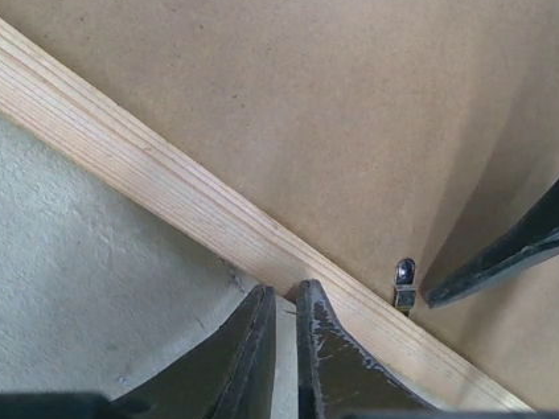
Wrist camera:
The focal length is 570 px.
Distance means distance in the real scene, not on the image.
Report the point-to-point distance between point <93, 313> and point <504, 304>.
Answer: 140 millimetres.
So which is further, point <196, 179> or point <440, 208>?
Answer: Point <440, 208>.
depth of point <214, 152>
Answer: 144 millimetres.
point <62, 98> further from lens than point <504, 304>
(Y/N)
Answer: N.
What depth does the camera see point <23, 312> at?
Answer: 139 millimetres.
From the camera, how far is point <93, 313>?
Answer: 147 millimetres.
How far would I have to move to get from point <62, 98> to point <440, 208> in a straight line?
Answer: 115 millimetres.
